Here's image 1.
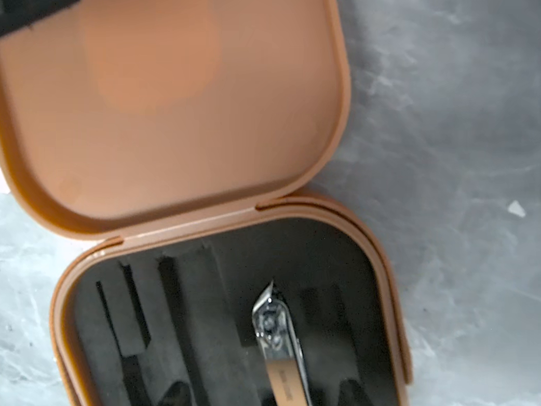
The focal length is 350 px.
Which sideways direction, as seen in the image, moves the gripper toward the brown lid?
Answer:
left
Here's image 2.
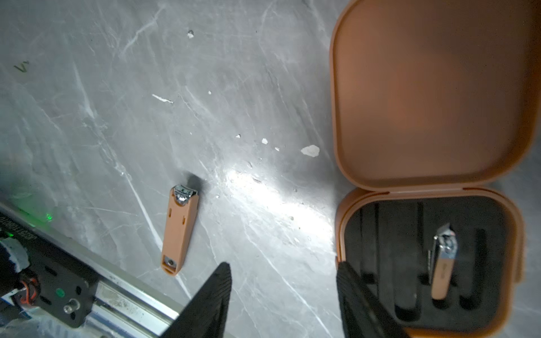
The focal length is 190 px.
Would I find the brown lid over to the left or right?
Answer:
right
